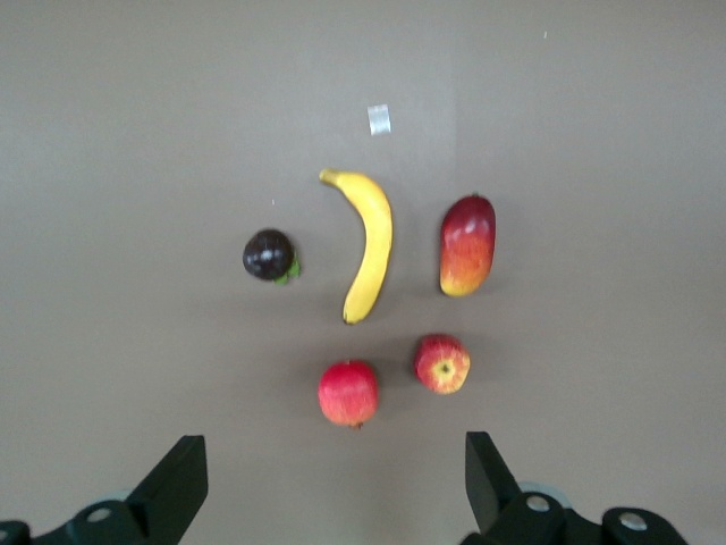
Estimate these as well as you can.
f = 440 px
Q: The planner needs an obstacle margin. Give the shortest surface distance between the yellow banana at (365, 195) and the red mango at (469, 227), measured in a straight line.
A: Approx. 5.8 cm
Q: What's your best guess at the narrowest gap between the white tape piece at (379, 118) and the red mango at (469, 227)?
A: Approx. 11.5 cm
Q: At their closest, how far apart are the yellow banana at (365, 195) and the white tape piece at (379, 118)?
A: Approx. 5.1 cm
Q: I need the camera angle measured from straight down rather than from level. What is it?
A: Approx. 10 deg
